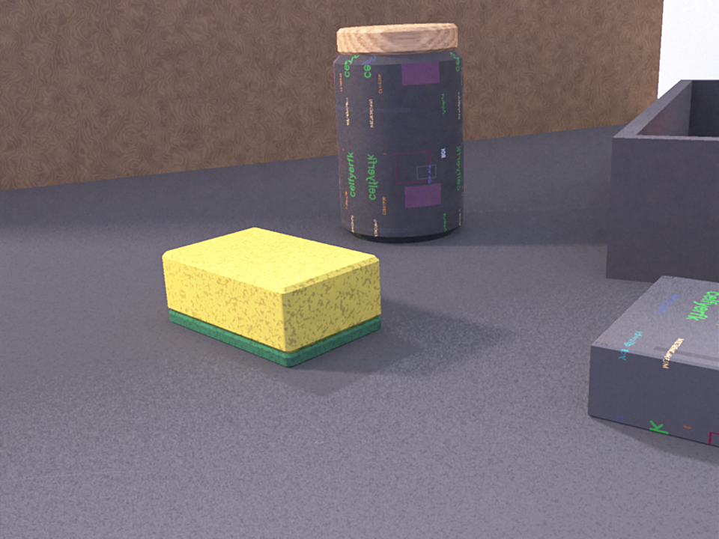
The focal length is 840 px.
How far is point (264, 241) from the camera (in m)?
0.412
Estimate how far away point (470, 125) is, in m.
0.891
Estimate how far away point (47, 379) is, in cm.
35.4
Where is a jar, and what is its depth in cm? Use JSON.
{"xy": [400, 132], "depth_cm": 50.0}
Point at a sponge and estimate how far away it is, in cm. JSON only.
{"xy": [274, 293], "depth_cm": 34.6}
